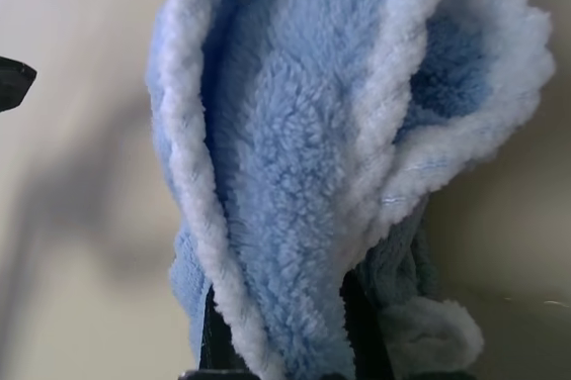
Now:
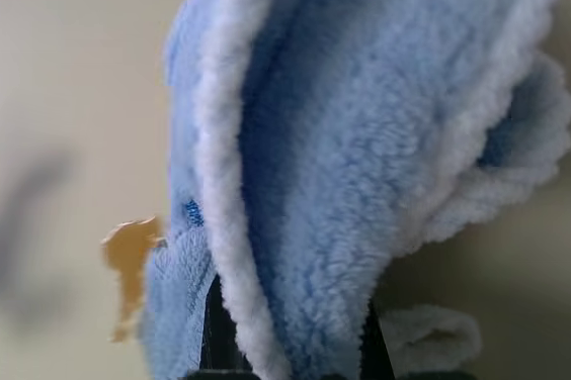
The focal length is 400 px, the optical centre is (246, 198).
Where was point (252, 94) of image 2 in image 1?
moved
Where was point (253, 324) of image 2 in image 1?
moved
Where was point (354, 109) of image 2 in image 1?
moved
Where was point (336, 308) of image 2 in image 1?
moved
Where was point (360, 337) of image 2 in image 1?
on the gripper
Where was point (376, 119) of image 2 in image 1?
moved
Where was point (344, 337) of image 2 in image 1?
moved
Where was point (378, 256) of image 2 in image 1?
moved
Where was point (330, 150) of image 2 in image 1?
moved
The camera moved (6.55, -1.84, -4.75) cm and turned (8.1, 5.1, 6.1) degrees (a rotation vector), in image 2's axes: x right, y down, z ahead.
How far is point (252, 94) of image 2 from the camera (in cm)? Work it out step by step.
In image 1: it moved, so can't triangulate
Depth ≈ 9.2 cm
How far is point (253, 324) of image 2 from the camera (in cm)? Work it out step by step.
In image 1: it moved, so can't triangulate
Depth ≈ 8.2 cm
